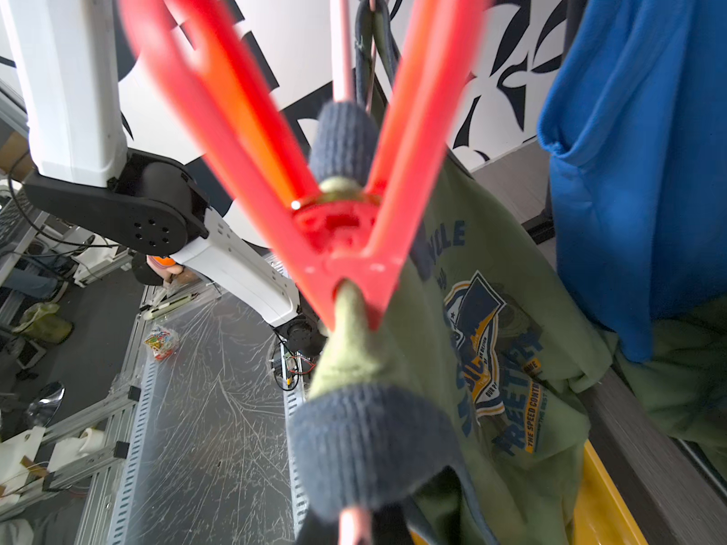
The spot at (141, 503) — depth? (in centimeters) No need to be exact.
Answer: 57 centimeters.
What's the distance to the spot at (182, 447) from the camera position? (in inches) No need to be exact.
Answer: 24 inches.
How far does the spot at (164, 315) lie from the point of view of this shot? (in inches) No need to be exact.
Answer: 33 inches.
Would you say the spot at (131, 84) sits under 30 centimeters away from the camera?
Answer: No.
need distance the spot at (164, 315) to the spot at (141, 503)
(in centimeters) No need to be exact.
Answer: 43 centimeters.
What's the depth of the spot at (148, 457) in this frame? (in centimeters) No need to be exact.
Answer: 62 centimeters.
